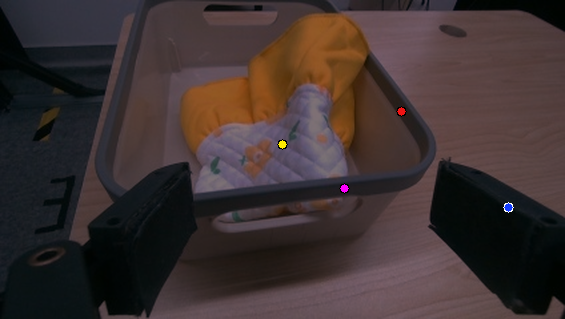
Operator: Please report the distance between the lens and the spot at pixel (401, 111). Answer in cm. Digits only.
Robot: 20.5
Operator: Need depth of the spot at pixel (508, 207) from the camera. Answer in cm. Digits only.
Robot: 6.7
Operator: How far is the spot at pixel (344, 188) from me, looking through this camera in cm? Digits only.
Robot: 15.2
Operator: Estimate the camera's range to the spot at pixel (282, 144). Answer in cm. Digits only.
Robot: 20.2
